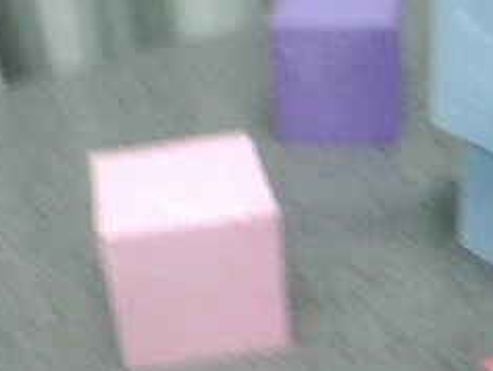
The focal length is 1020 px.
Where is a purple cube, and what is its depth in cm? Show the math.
Position in the image: (338, 28)
Edges: (271, 60), (402, 60)
Size in pixels = 402 - 271 = 131 px
Actual size ≈ 6.2 cm
Distance from the camera = focal length × actual size / size in pixels = 1020 × 6.2 / 131 = 48.3 cm
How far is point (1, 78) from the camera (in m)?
0.614
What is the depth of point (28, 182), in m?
0.508
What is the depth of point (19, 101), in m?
0.583
